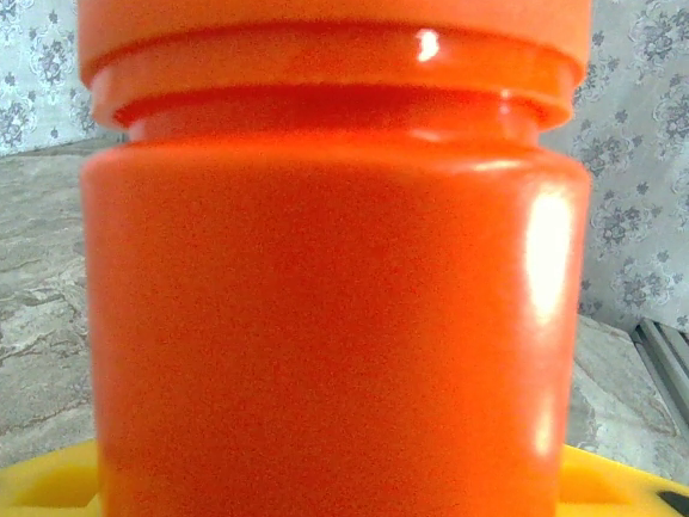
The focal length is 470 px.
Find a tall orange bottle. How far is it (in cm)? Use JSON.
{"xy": [334, 225], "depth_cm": 4.3}
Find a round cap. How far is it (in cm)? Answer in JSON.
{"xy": [122, 12], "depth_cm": 4.7}
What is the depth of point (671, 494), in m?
0.06
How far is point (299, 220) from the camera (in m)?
0.04
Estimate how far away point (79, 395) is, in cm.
26.5
